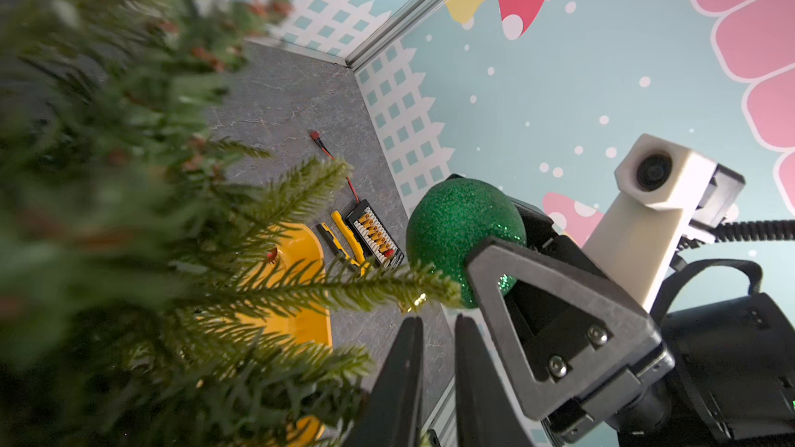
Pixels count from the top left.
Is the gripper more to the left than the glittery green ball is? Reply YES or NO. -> YES
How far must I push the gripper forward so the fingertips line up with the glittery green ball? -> About 5.2 centimetres
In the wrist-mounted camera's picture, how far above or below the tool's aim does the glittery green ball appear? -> Up: 1.7 centimetres
